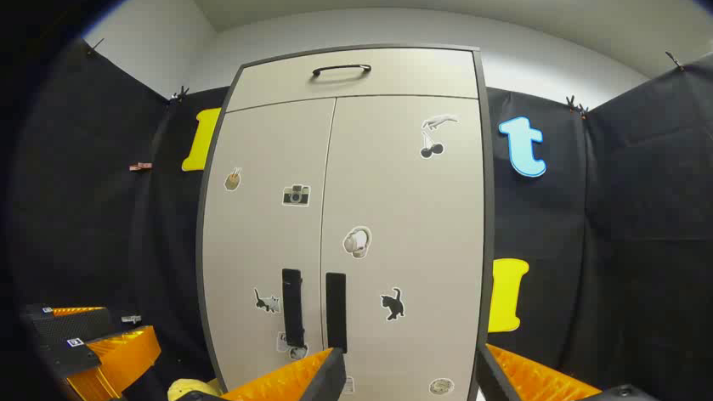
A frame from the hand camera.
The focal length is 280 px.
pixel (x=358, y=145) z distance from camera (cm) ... 48
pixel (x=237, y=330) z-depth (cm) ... 50
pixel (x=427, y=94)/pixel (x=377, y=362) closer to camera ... pixel (x=377, y=362)
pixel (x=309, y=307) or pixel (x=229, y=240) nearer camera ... pixel (x=309, y=307)
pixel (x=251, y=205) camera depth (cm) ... 53
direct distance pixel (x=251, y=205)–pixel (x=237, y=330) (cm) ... 31
